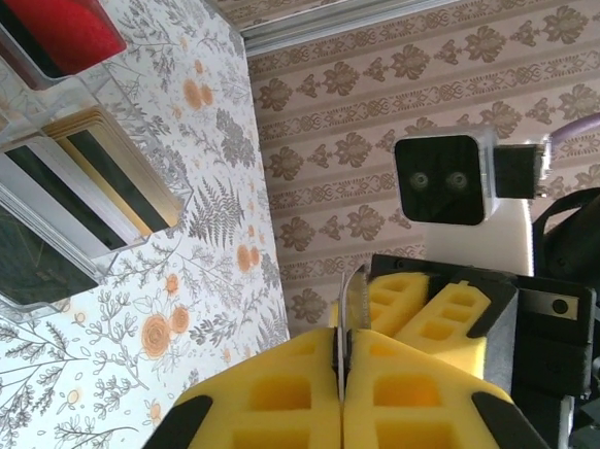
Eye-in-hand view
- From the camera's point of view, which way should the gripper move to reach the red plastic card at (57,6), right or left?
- Left
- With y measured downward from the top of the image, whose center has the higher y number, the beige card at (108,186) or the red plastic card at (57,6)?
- The beige card
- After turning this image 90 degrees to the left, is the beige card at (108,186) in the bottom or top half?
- Bottom
